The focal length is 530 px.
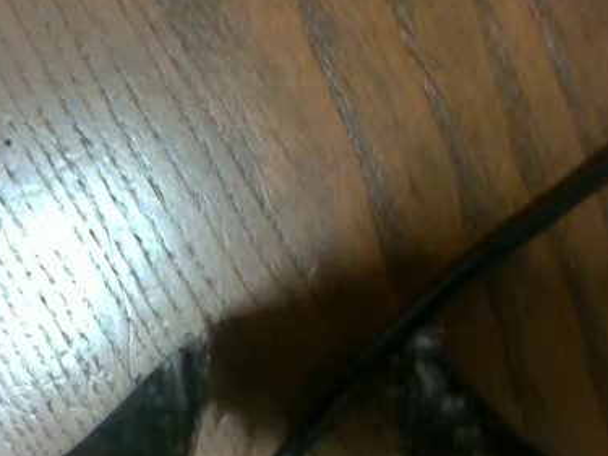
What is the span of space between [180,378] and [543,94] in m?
0.075

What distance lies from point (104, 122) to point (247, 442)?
0.224ft

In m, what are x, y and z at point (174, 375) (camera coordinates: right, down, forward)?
(-0.020, 0.023, 0.082)

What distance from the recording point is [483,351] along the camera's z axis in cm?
9.8

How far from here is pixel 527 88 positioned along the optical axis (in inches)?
3.48

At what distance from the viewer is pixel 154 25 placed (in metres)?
0.092

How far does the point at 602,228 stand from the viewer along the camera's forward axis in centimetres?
9.2

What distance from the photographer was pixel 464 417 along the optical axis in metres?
0.069

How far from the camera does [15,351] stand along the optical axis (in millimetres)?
107

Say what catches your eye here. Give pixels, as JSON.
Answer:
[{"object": "black cable", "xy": [539, 226]}]

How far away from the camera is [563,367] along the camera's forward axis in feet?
0.320

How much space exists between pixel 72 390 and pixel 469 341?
80 millimetres

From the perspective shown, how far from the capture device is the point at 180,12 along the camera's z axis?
91mm

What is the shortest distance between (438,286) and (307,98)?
0.135 feet

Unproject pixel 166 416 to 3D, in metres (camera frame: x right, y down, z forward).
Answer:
(-0.018, 0.025, 0.071)
